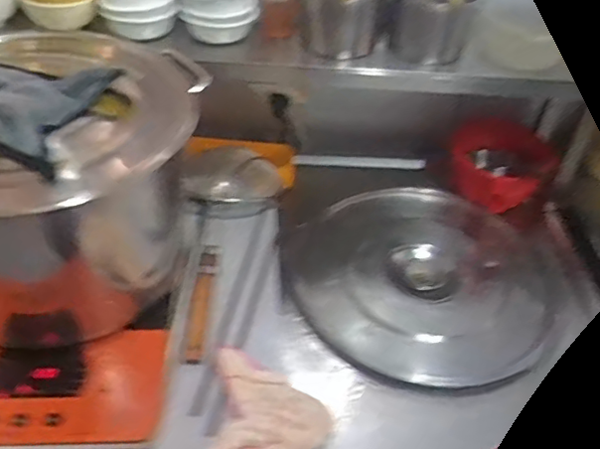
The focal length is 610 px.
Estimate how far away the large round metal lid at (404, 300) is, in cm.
92.0
